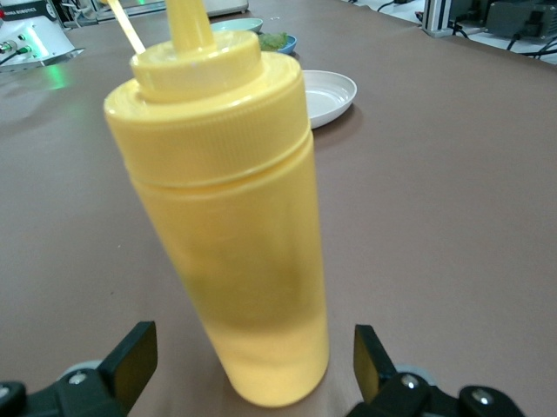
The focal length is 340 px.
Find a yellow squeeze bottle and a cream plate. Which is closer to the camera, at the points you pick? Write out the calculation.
Yellow squeeze bottle: at (210, 123), depth: about 8.1 cm
Cream plate: at (329, 90), depth: about 50.3 cm
Comparison: 8.1 < 50.3
Closer: yellow squeeze bottle
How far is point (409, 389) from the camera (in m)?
0.100
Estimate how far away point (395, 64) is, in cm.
58.9
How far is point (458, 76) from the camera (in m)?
0.513
